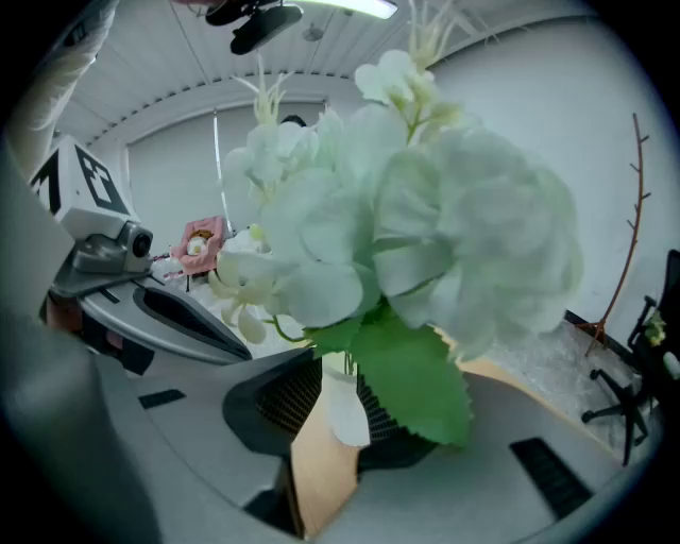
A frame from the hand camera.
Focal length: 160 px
So how far away from us is pixel column 273, row 330 in this picture? Round it. 1.1 m.
So how far away from us is pixel column 208, row 264 in this picture? Round it. 1.7 m.
So how far away from us is pixel column 210, row 192 in this picture? Round it. 2.0 m.
So how far away from us is pixel column 241, row 143 in this picture? Round it. 1.8 m.
So how far away from us is pixel column 251, row 221 in this picture? Round it. 2.3 m.
So how far away from us is pixel column 275, row 343 in this picture? Round it. 1.0 m.
